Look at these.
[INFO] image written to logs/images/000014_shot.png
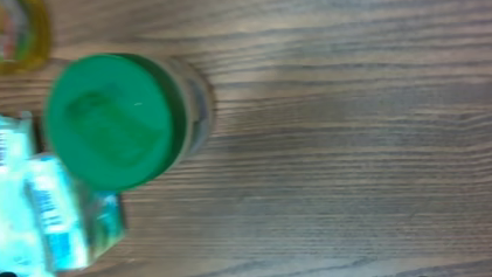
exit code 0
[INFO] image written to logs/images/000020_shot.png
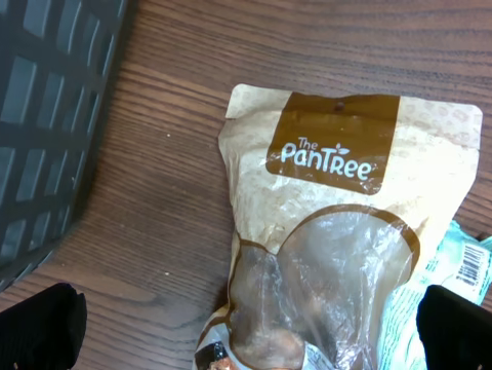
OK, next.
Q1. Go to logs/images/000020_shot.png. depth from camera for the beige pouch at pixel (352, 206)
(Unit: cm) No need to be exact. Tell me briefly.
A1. That's 20cm.

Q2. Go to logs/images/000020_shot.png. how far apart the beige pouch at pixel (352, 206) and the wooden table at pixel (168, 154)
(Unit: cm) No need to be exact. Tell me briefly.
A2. Looks like 14cm.

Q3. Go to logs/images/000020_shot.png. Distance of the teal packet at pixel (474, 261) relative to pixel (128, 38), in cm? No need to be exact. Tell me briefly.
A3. Estimated: 29cm.

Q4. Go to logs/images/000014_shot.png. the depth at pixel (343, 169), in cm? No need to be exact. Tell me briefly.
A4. Maybe 25cm.

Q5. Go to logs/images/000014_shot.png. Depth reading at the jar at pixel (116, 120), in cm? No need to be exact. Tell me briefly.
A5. The depth is 17cm.

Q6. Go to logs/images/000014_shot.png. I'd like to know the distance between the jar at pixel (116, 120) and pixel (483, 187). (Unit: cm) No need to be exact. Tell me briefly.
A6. Just about 22cm.

